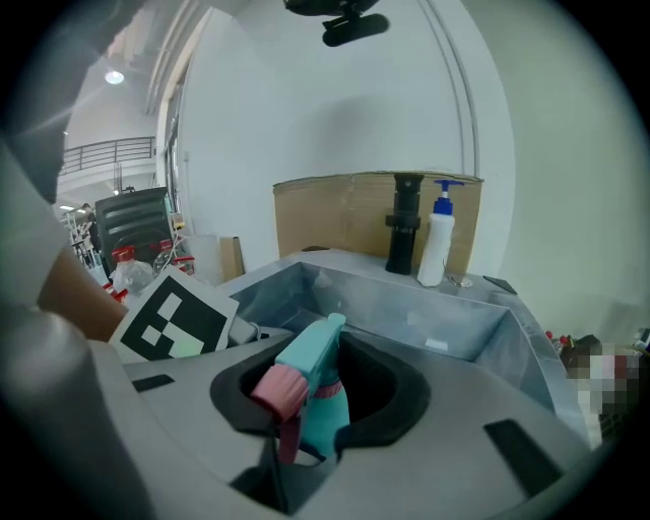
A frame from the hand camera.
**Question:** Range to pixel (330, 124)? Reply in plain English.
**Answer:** From the lens, pixel (330, 124) is about 36.6 centimetres away.

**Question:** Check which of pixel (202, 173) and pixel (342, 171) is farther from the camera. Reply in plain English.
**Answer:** Of the pair pixel (202, 173) and pixel (342, 171), the one farther out is pixel (202, 173).

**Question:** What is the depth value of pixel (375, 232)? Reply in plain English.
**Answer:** The range from the camera to pixel (375, 232) is 37.2 centimetres.

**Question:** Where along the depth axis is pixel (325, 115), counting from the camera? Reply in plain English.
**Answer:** Pixel (325, 115) appears at a camera distance of 36.2 centimetres.

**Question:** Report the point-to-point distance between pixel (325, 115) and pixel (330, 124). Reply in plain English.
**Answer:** The Euclidean distance from pixel (325, 115) to pixel (330, 124) measures 3.9 centimetres.

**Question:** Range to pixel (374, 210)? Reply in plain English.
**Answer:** The depth of pixel (374, 210) is 35.9 centimetres.

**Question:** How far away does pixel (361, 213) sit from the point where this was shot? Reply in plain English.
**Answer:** The estimated depth of pixel (361, 213) from the camera is 38.0 centimetres.

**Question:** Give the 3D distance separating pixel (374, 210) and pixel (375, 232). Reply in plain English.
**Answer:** The distance separating pixel (374, 210) and pixel (375, 232) is roughly 5.3 centimetres.

